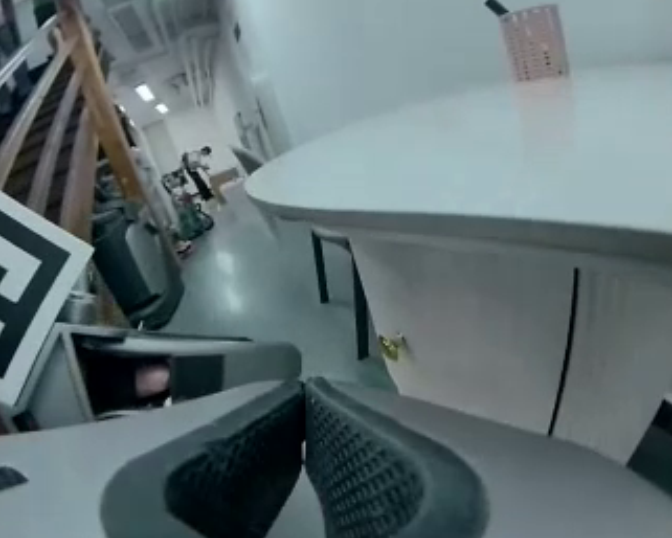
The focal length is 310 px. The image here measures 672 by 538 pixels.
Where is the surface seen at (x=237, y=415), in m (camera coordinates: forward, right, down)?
(0.087, -0.027, 0.043)

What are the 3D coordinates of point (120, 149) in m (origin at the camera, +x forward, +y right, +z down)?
(1.858, -1.544, -0.821)

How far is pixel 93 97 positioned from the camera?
1635 mm

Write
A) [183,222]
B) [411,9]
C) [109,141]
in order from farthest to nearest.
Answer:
[183,222], [109,141], [411,9]

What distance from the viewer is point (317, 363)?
115.5 centimetres

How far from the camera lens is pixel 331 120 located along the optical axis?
154.6 cm

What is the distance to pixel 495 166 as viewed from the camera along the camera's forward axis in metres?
0.13

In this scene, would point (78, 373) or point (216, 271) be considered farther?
point (216, 271)

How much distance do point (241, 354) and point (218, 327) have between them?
151.3cm

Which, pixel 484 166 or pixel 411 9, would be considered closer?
pixel 484 166

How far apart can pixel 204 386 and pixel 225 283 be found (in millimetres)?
1976

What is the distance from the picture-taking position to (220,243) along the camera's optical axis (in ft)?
9.26

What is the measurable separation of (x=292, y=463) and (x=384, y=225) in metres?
0.10

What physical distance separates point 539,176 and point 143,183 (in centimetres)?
256.8

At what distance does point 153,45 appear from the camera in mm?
2977

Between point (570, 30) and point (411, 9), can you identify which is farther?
point (411, 9)

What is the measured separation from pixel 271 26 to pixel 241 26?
87.8 cm

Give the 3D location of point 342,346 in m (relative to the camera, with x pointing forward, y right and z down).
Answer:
(1.197, 0.025, 0.291)

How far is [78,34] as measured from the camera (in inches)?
55.04

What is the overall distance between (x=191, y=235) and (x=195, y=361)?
3.48 meters

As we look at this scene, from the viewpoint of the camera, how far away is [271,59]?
193.9cm

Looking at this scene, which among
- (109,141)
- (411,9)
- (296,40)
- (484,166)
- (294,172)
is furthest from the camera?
(109,141)

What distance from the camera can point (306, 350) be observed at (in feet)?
4.04
